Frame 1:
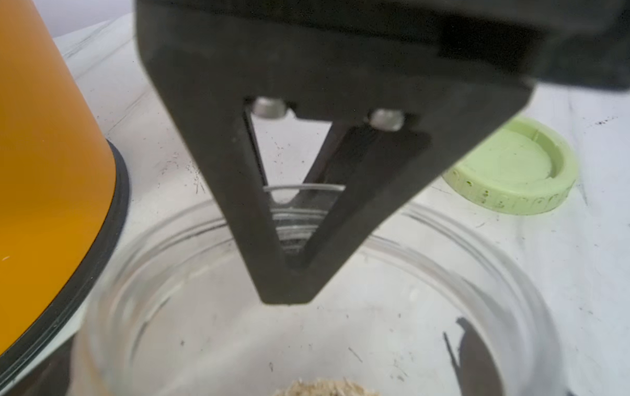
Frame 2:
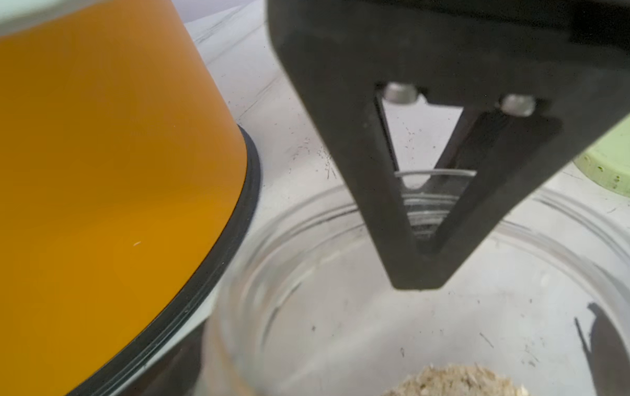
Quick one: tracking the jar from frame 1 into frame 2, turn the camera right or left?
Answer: right
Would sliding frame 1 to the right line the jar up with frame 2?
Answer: yes
